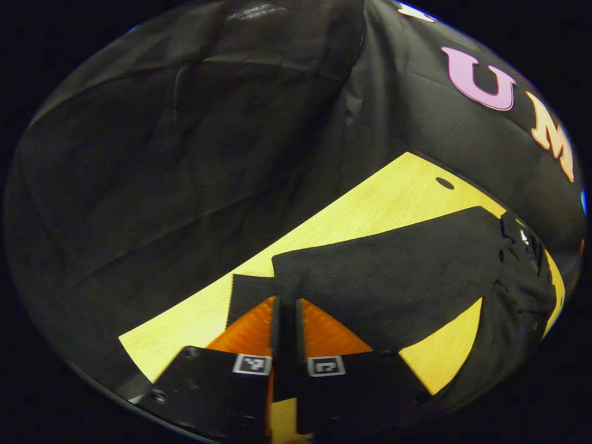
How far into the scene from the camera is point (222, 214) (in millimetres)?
443

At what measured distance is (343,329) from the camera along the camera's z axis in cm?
8.4

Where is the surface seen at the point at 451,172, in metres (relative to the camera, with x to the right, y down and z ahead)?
(0.568, -0.207, 0.526)

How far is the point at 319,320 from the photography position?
93mm

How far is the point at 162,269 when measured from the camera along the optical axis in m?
0.364

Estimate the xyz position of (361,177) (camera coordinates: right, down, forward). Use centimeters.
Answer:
(29.5, -22.7, 82.1)

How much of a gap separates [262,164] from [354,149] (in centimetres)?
48.8

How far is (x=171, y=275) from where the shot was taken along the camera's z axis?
1.285 feet

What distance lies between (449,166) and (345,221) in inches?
25.76

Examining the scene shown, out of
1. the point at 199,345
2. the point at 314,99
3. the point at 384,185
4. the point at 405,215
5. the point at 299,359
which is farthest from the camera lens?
the point at 314,99

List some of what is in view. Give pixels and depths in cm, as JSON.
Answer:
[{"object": "black sleeve", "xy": [390, 277], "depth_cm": 14.5}]

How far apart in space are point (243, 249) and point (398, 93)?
0.863 metres

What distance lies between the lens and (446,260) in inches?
6.32

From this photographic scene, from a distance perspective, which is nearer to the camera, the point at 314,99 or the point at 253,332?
the point at 253,332

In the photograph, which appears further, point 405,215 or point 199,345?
point 405,215

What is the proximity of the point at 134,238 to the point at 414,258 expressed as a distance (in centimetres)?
44.3

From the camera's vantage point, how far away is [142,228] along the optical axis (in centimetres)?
29.0

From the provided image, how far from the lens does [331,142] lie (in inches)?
27.41
